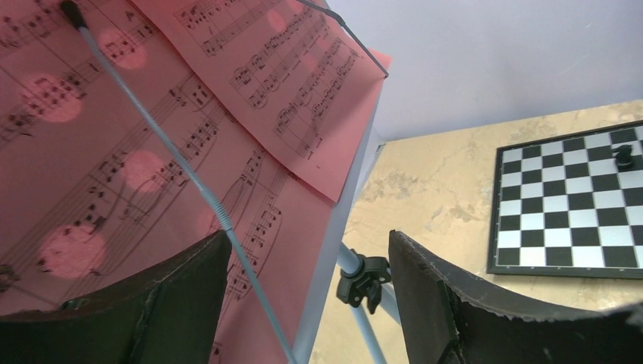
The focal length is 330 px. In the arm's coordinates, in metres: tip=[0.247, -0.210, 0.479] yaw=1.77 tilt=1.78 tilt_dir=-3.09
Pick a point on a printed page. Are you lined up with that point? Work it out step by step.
Printed page: at (291, 75)
Where the gripper would land if lowered vertically: below the picture
Gap right in the picture ≈ 0.003 m
Gap up in the picture ≈ 0.148 m
Picture right, in the arm's axes = (cos(yaw), sin(yaw)) = (cos(1.77), sin(1.77)) = (-0.198, 0.980)
Picture up, in the arm's axes = (-sin(yaw), cos(yaw)) = (-0.980, -0.198)
Move = gap right · picture right + gap up · picture up = 0.003 · (-0.198, 0.980) + 0.148 · (-0.980, -0.198) = (-0.146, -0.026) m
Goal = tip + move = (0.247, -0.210) + (-0.146, -0.026) = (0.101, -0.236) m
Length of the move = √((-0.146)² + (-0.026)²) = 0.148 m
Lined up (within 0.02 m)? 0.148 ≥ 0.02, so no
